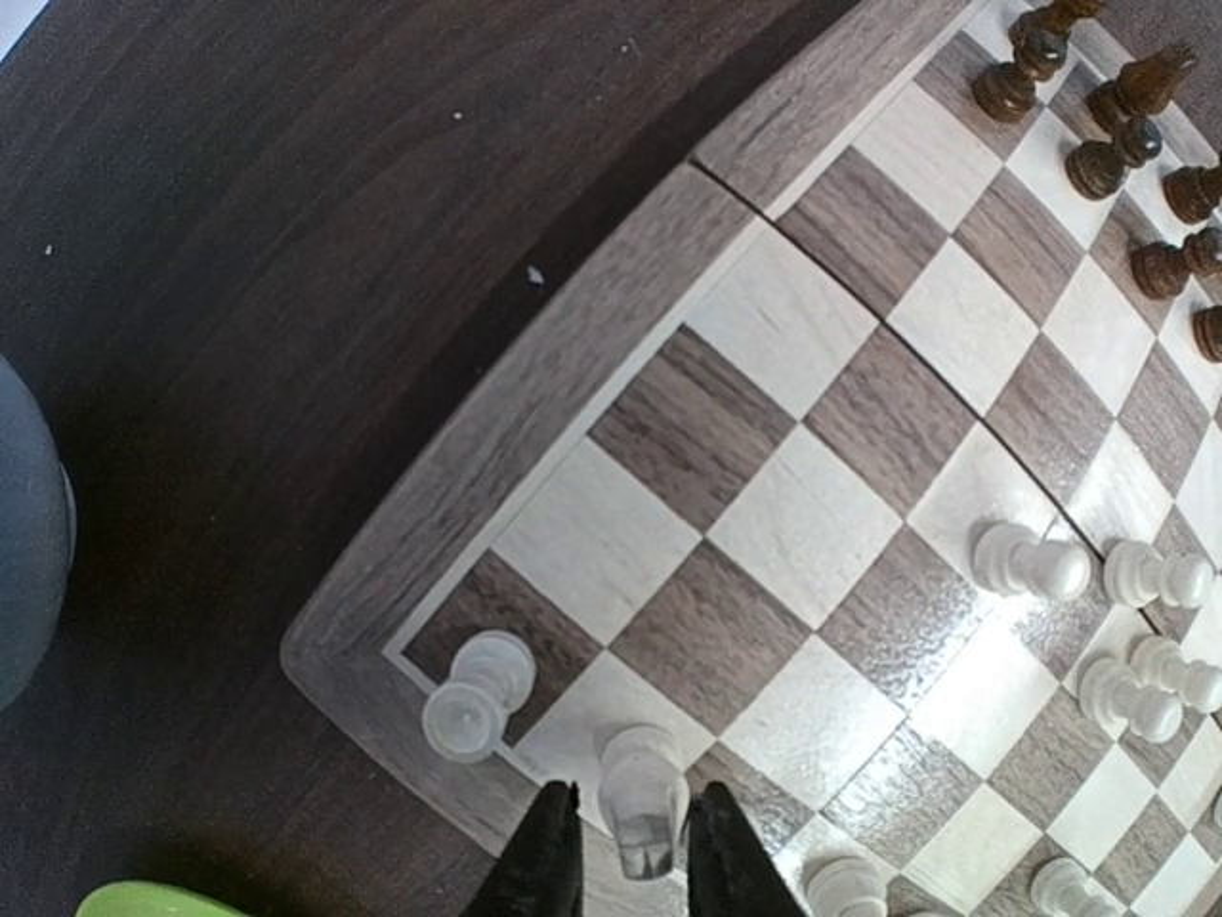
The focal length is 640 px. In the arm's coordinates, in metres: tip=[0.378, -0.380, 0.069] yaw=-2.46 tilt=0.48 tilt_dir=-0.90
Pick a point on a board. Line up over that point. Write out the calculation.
Board: pixel (881, 352)
Going straight down, the gripper lands at: (635, 810)
Offset right in the image ≈ 0.051 m
Offset up in the image ≈ 0.081 m
Image right, in the arm's axes = (cos(yaw), sin(yaw)) = (cos(-2.46), sin(-2.46)) = (-0.777, -0.630)
Image up, in the arm's axes = (-sin(yaw), cos(yaw)) = (0.630, -0.777)
Move = offset right · image right + offset up · image up = 0.051 · (-0.777, -0.630) + 0.081 · (0.630, -0.777) = (0.011, -0.095) m
Target = tip + move = (0.378, -0.380) + (0.011, -0.095) = (0.389, -0.475) m
Distance to move = √(0.011² + (-0.095)²) = 0.096 m
Lined up before the move (within 0.02 m)? 0.096 ≥ 0.02, so no
